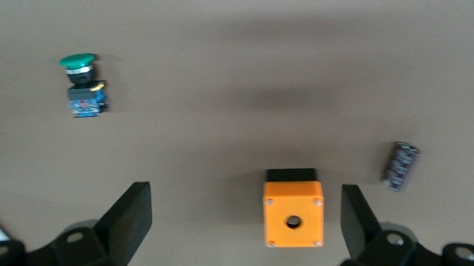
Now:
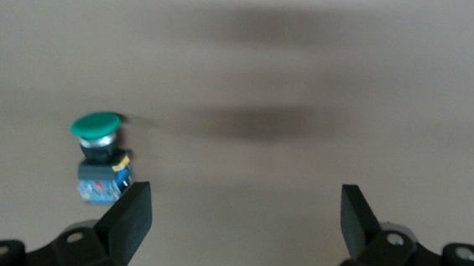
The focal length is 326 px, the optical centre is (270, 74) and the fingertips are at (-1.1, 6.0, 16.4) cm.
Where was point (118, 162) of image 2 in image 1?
[95, 86]
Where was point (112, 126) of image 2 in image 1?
[89, 60]
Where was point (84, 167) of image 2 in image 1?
[71, 90]
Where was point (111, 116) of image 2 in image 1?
[88, 55]
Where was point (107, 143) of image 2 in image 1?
[85, 71]
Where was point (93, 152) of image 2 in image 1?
[76, 77]
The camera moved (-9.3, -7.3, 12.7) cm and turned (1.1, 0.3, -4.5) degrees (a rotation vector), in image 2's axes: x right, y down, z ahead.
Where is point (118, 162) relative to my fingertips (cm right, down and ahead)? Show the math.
In image 1: (95, 86)
Lens distortion: small
Without the rotation = (95, 86) rotated by (-1.1, -0.3, 4.5) degrees = (92, 78)
Parallax in y = 78 - 162 = -84 px
Pixels from centre = 78 - 74 = 4 px
Depth = (focal length · move down - pixels from centre · move ahead) / parallax = (326 · (-7.3) - 4 · 12.7) / (-84) = (-2379.8 - 50.8) / (-84) = -2430.6 / (-84) = 28.9 cm
Right of the camera ≈ -13.7 cm
Down from the camera ≈ 7.9 cm
From the fingertips = (right, down, depth) - fingertips = (-13.7, 7.9, 28.9) - (-1.1, 6.0, 16.4) = (-12.6, 1.9, 12.5) cm
Would closing now pinch that exact spot? no
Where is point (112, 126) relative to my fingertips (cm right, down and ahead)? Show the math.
In image 1: (89, 60)
Lens distortion: small
Without the rotation = (89, 60) rotated by (-1.1, -0.3, 4.5) degrees = (88, 52)
Parallax in y = 52 - 126 = -74 px
Pixels from centre = 52 - 74 = -22 px
Depth = (focal length · move down - pixels from centre · move ahead) / parallax = (326 · (-7.3) - (-22) · 12.7) / (-74) = (-2379.8 - (-279.4)) / (-74) = -2100.4 / (-74) = 28.4 cm
Right of the camera ≈ -13.9 cm
Down from the camera ≈ 4.6 cm
From the fingertips = (right, down, depth) - fingertips = (-13.9, 4.6, 28.4) - (-1.1, 6.0, 16.4) = (-12.8, -1.4, 12.0) cm
Would closing now pinch that exact spot? no
